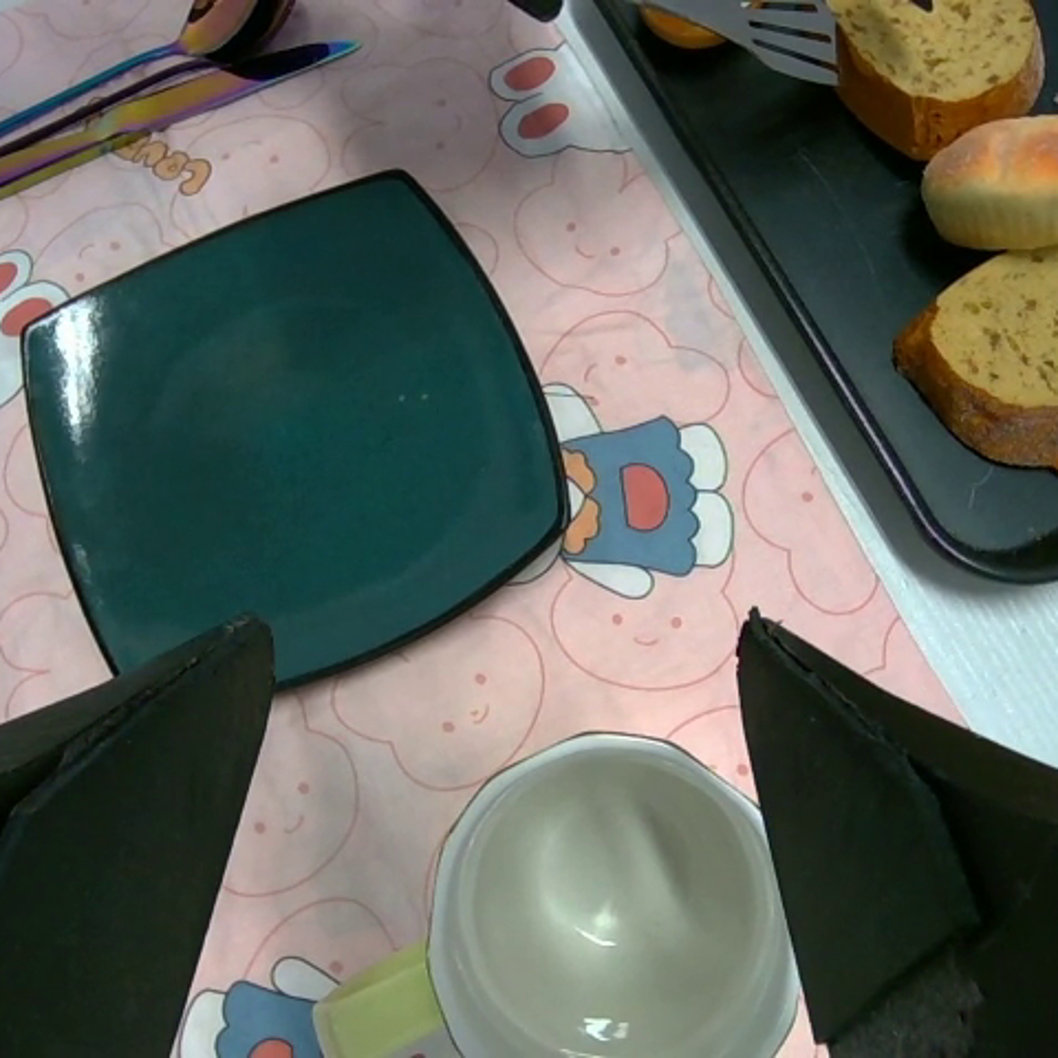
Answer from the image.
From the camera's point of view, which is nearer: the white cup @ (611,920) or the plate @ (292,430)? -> the white cup
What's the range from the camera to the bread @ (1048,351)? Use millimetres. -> around 305 mm
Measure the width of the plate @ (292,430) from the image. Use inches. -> around 7.4 in
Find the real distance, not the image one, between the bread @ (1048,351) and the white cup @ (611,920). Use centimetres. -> around 24.8 cm
